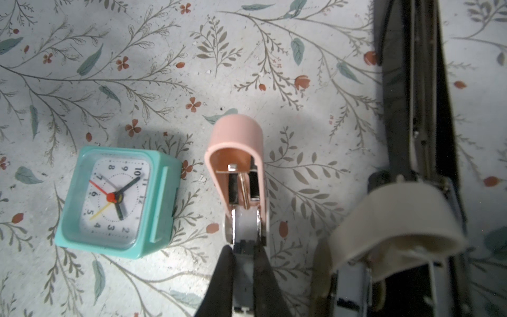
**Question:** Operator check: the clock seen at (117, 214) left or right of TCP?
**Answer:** left

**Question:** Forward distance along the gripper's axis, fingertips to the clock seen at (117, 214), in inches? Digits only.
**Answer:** 1.0

